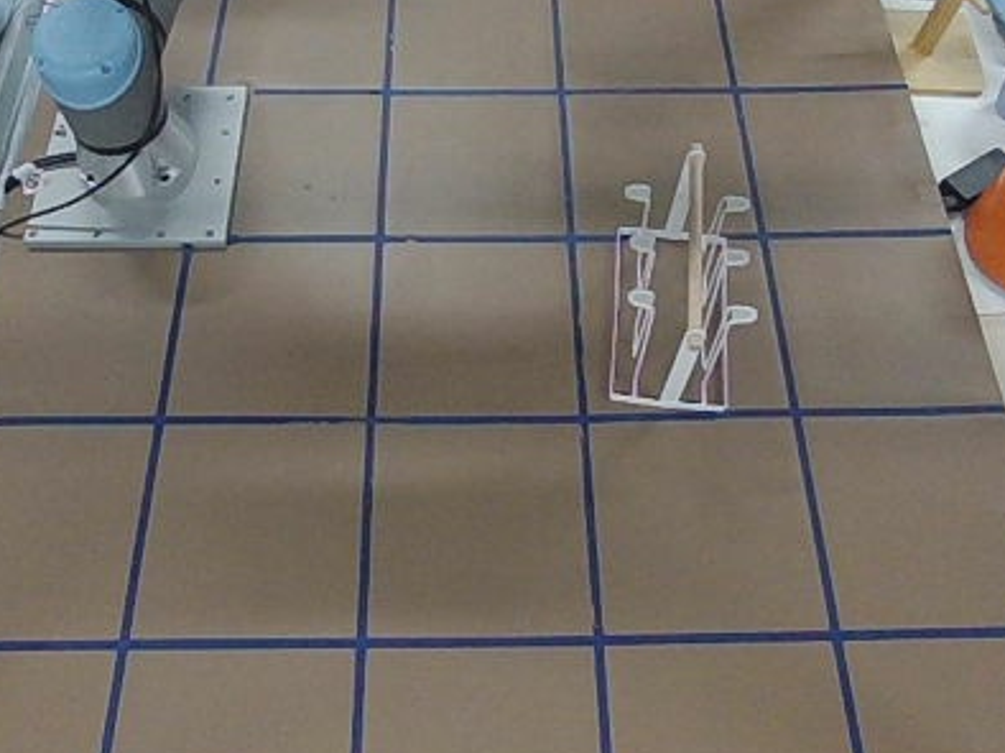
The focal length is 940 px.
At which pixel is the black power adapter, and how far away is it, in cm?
(957, 190), 125.6 cm
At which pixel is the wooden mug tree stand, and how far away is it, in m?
(945, 54), 1.406 m
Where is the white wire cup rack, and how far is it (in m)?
(672, 325), 1.118 m
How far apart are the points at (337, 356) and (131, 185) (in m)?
0.341
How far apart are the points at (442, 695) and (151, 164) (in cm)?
70.3
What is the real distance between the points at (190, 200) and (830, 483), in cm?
83.2
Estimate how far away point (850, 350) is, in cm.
109.8
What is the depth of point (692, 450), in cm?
103.9
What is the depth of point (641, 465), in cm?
103.2
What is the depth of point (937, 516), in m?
1.001
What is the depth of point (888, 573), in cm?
97.3
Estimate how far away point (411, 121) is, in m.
1.271
